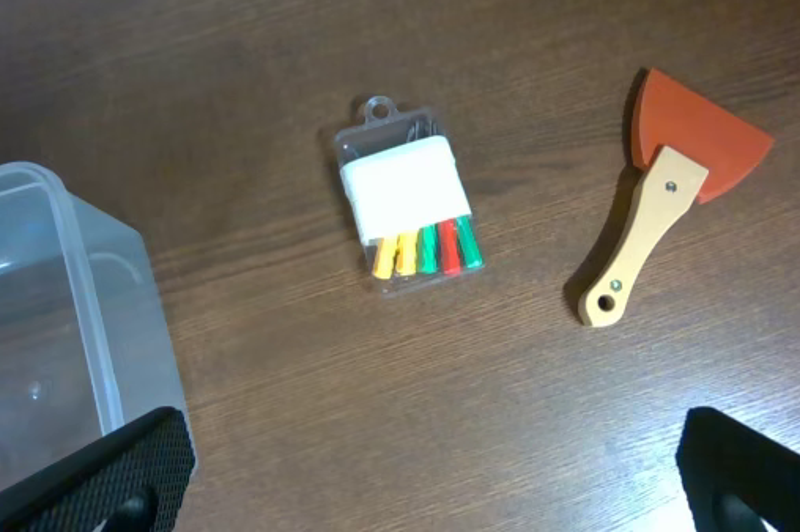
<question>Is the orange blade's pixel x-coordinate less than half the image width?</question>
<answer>no</answer>
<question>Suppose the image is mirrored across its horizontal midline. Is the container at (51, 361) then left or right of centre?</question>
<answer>left</answer>
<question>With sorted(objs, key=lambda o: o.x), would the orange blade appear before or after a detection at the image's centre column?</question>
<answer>after</answer>
